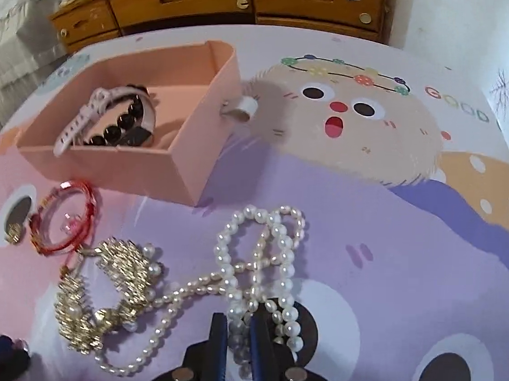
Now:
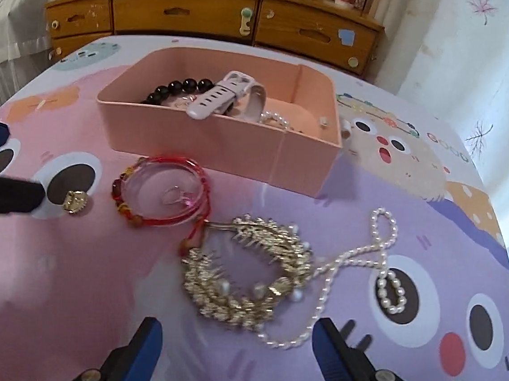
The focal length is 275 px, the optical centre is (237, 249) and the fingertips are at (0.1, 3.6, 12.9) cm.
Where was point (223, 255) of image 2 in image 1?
[89, 279]
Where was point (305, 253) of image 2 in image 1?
[150, 280]
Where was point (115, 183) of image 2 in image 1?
[33, 216]
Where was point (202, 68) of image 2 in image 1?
[132, 73]
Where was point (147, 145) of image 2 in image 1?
[62, 173]
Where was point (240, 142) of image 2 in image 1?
[99, 166]
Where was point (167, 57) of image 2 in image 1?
[93, 75]
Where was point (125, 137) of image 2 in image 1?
[47, 169]
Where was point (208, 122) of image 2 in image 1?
[69, 155]
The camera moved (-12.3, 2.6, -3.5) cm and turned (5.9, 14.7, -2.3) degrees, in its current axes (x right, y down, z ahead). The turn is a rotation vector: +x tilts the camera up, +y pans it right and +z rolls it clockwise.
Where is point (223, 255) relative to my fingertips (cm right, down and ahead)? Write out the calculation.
Same point in image 1: (89, 279)
Lens distortion: too large to triangulate
Estimated depth ≈ 15.9 cm
Right of the camera = (x - centre x) × depth / focal length = (223 - 237) × 15.9 / 275 = -0.8 cm
Down from the camera = (y - centre y) × depth / focal length = (255 - 249) × 15.9 / 275 = 0.3 cm
From the fingertips = (right, down, depth) - fingertips = (-0.8, 0.3, 15.9) - (0.1, 3.6, 12.9) = (-0.9, -3.3, 3.0) cm
Would the fingertips close on that exact spot? no
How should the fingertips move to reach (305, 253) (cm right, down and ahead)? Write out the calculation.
Same point in image 1: (150, 280)
Lens distortion: small
Without the rotation = (150, 280) rotated by (-5.9, -14.7, 2.3) degrees = (59, 310)
Parallax in x = 59 - 305 = -246 px
Pixels from centre = 59 - 237 = -178 px
Depth = (focal length × move right - pixels from centre × move ahead) / parallax = (275 × (-12.3) - (-178) × (-3.5)) / (-246) = (-3382.5 - 623) / (-246) = -4005.5 / (-246) = 16.3 cm
Right of the camera = (x - centre x) × depth / focal length = (305 - 237) × 16.3 / 275 = 4.0 cm
Down from the camera = (y - centre y) × depth / focal length = (253 - 249) × 16.3 / 275 = 0.2 cm
From the fingertips = (right, down, depth) - fingertips = (4.0, 0.2, 16.3) - (0.1, 3.6, 12.9) = (3.9, -3.4, 3.4) cm
Would the fingertips close on that exact spot? no
